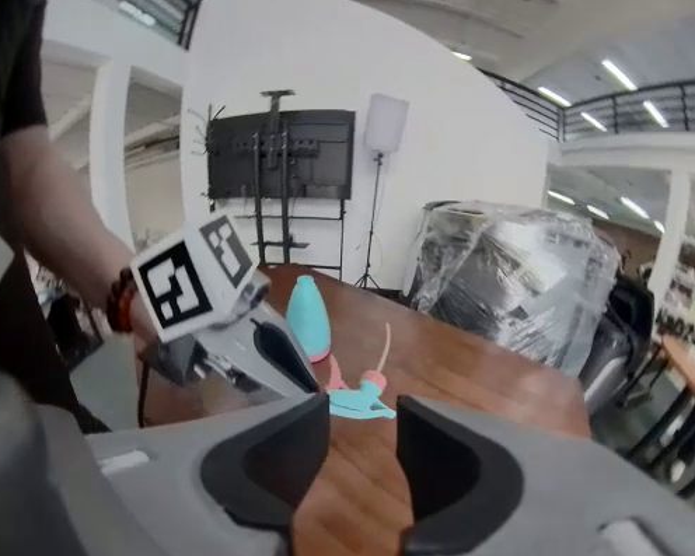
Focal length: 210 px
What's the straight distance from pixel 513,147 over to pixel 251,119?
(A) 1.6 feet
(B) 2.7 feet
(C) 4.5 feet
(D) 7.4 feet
D
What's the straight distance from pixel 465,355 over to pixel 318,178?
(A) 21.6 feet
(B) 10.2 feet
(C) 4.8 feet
C
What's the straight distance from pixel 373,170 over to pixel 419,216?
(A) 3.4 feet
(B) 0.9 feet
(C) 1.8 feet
C
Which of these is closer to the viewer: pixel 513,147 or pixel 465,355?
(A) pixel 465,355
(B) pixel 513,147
A
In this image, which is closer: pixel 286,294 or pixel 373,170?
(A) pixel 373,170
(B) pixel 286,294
B
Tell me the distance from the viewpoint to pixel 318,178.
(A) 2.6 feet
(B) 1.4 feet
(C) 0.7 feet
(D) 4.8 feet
D
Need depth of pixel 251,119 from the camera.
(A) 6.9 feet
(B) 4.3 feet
B
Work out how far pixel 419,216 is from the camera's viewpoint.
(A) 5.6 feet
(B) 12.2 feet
A
